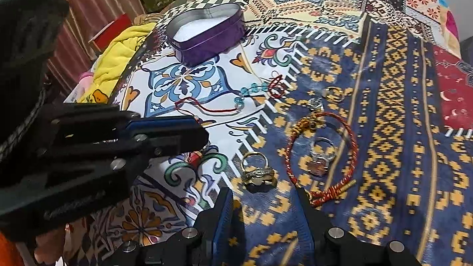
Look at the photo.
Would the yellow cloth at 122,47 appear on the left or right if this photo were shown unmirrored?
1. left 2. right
1.
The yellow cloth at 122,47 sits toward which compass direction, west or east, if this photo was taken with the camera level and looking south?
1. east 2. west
1.
